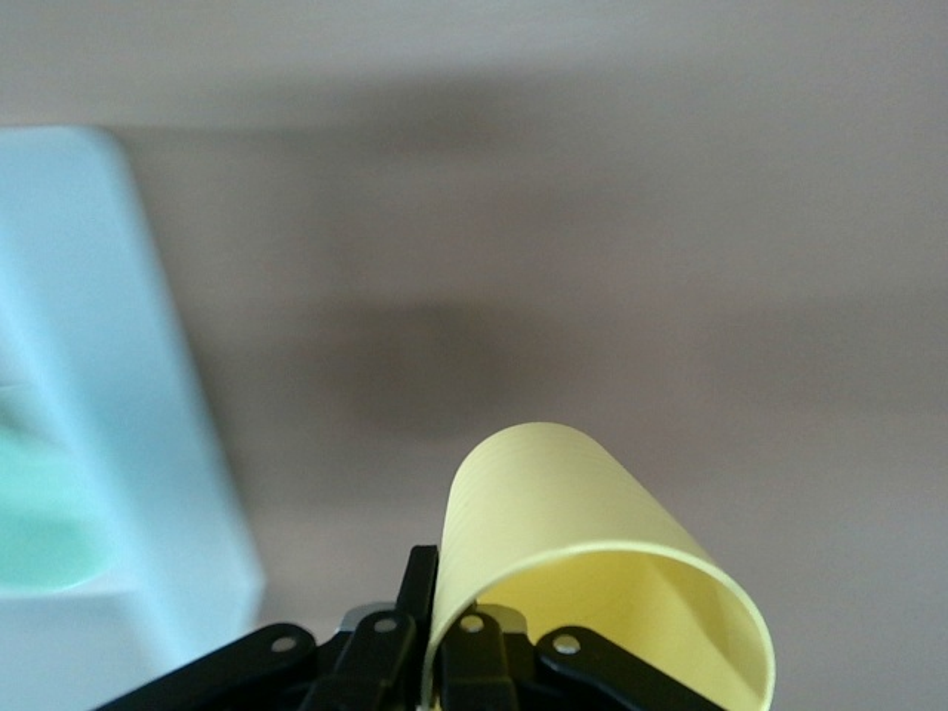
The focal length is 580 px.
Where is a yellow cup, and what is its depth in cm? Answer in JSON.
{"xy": [554, 536], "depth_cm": 11.7}
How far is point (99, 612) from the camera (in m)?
0.407
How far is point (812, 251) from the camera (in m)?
0.278
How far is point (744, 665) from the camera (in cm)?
13.4
